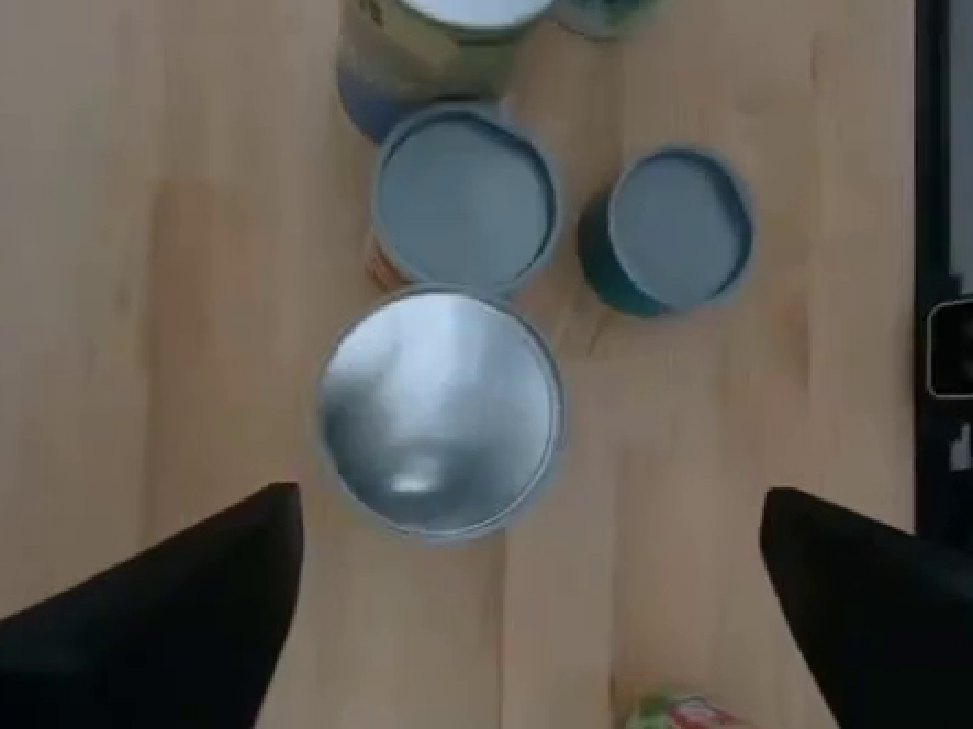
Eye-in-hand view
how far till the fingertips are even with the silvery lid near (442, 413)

roughly 82 millimeters

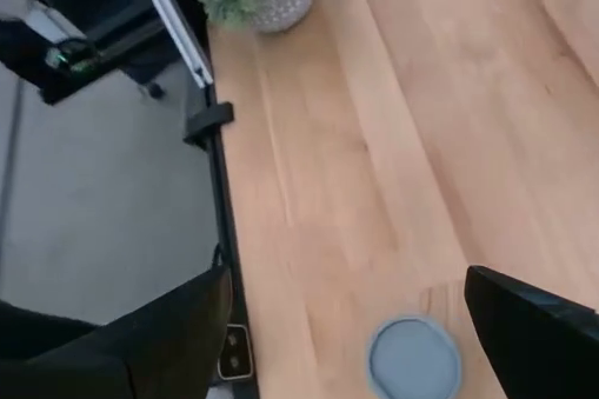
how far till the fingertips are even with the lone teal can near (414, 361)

roughly 113 millimeters

